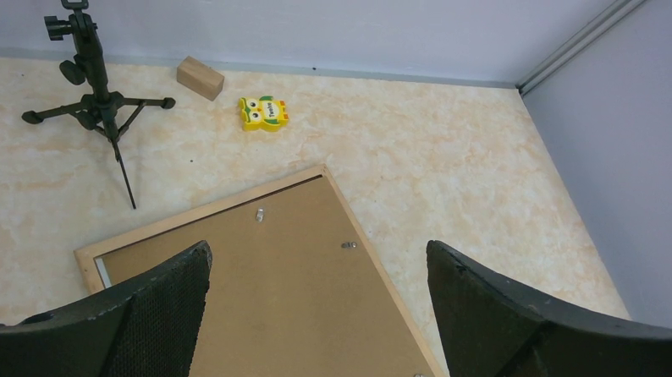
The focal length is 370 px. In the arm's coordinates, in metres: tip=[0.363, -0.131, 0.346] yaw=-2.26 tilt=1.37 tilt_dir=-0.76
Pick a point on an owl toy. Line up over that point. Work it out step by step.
Owl toy: pixel (264, 114)
Going straight down, the gripper lands at: (225, 343)
Error right in the image ≈ 0.017 m
Error up in the image ≈ 0.321 m
Image right, in the arm's axes = (cos(yaw), sin(yaw)) = (cos(-2.26), sin(-2.26)) = (-0.636, -0.772)
Image up, in the arm's axes = (-sin(yaw), cos(yaw)) = (0.772, -0.636)
Move = error right * image right + error up * image up = 0.017 * (-0.636, -0.772) + 0.321 * (0.772, -0.636) = (0.237, -0.217) m
New position = tip + move = (0.363, -0.131) + (0.237, -0.217) = (0.600, -0.348) m
Distance to move = sqrt(0.237^2 + (-0.217)^2) = 0.321 m
Already lined up (within 0.02 m)? 0.321 >= 0.02, so no
